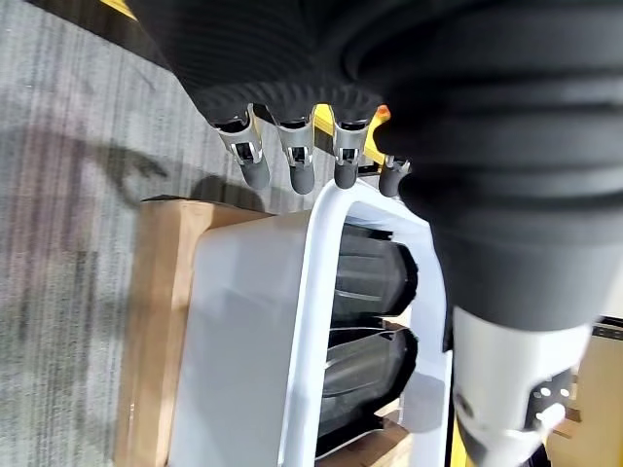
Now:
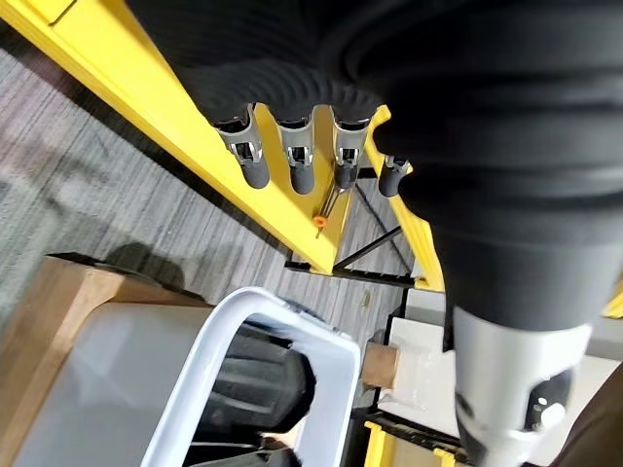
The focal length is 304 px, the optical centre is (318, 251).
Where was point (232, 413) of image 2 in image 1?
[348, 304]
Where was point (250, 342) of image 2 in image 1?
[350, 239]
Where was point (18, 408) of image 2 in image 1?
[170, 327]
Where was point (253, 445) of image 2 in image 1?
[376, 327]
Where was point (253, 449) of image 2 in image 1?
[377, 330]
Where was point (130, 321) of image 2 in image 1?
[235, 238]
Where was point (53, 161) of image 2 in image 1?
[109, 108]
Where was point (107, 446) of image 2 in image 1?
[253, 341]
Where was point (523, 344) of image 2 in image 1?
on the gripper
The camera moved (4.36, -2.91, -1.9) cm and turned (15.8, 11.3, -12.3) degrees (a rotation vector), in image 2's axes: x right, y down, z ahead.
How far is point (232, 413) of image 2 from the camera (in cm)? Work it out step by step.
Same point in image 1: (348, 304)
Lens distortion: small
With the camera's turn undone = (348, 304) rotated by (-15.8, -11.3, 12.3) degrees = (265, 396)
Disparity in x = 265 - 232 = 33 px
Pixels from centre = 265 - 318 = -53 px
Depth = (focal length · move right - pixels from centre · move ahead) / disparity = (304 · 4.36 - (-53) · (-1.9)) / 33 = (1325.44 - 100.7) / 33 = 1224.74 / 33 = 37.1 cm
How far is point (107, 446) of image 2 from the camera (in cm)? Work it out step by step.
Same point in image 1: (253, 341)
Lens distortion: small
With the camera's turn undone = (253, 341) rotated by (-15.8, -11.3, 12.3) degrees = (141, 427)
Disparity in x = 141 - 107 = 34 px
Pixels from centre = 141 - 318 = -177 px
Depth = (focal length · move right - pixels from centre · move ahead) / disparity = (304 · 4.36 - (-177) · (-1.9)) / 34 = (1325.44 - 336.3) / 34 = 989.14 / 34 = 29.1 cm
